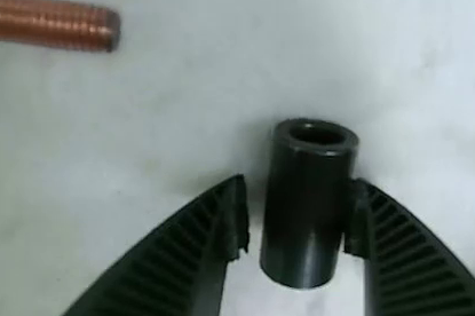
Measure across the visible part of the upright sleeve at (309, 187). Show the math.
True size ~ 4.3 cm
Edges: (300, 289), (316, 119)
Size in pixels = sqrt((316 - 300)**2 + (289 - 119)**2) = 171 px
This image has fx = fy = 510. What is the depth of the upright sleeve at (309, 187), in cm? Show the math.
Depth = focal length * true size / size in pixels = 510 * 4.3 / 171 = 12.8 cm
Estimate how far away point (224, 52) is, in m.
0.126
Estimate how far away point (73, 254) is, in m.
0.146
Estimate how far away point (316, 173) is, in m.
0.116
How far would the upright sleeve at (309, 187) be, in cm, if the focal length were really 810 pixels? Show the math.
Depth = focal length * true size / size in pixels = 810 * 4.3 / 171 = 20.4 cm
